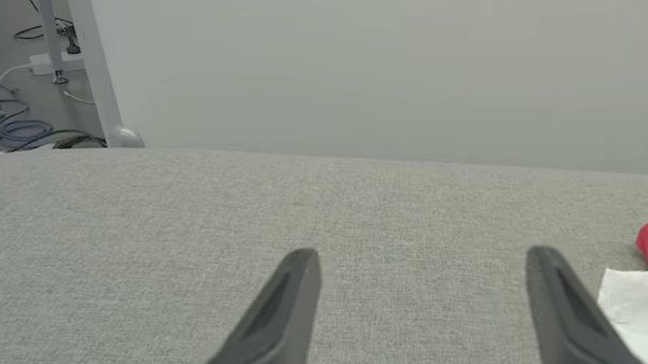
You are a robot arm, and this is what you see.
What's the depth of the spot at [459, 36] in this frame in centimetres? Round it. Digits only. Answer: 57
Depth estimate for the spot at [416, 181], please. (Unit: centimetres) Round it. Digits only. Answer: 38
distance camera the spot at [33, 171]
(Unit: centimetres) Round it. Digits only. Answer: 41
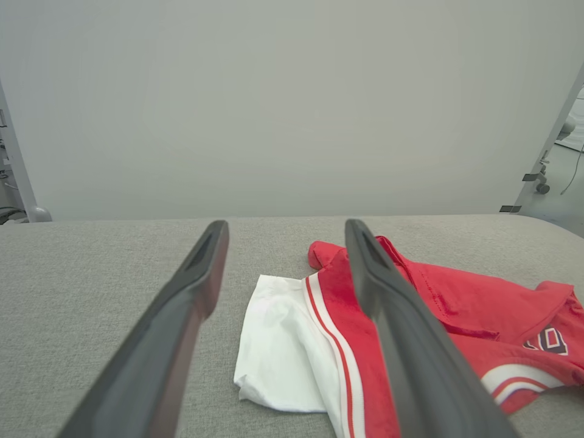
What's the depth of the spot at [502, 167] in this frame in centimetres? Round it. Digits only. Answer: 74
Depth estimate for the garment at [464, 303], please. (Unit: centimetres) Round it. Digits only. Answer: 29
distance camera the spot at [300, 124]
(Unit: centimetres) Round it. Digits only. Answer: 61
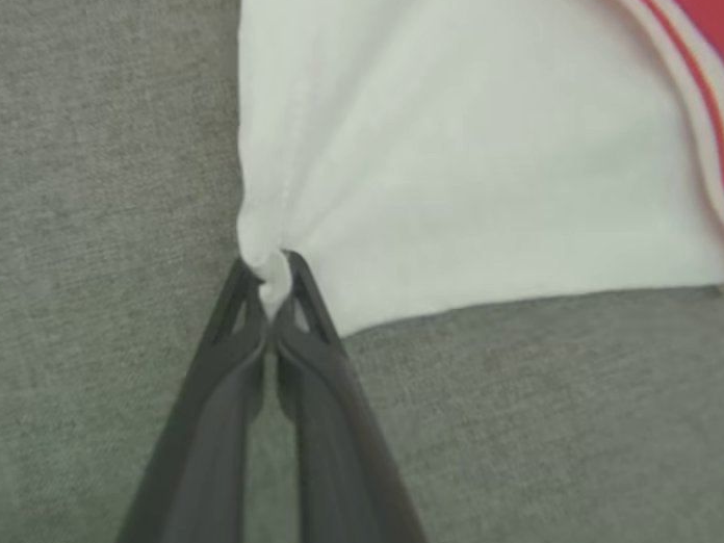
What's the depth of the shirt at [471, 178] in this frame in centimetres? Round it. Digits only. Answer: 12
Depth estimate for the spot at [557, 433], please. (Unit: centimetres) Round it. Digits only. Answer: 13
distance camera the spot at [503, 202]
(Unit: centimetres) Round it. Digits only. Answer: 13
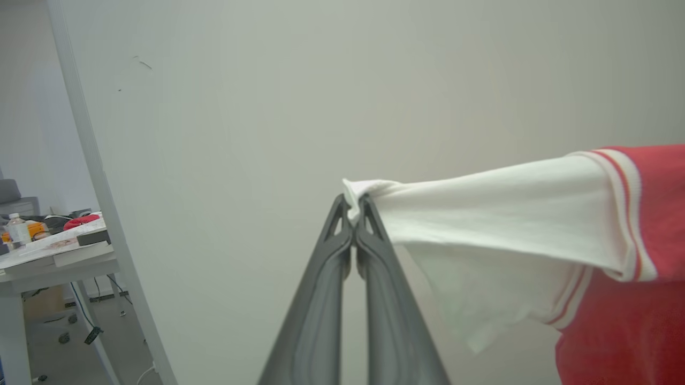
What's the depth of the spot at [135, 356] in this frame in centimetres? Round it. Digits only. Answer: 135
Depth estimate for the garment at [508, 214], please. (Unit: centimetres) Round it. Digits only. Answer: 11
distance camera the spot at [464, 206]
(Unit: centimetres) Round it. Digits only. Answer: 11
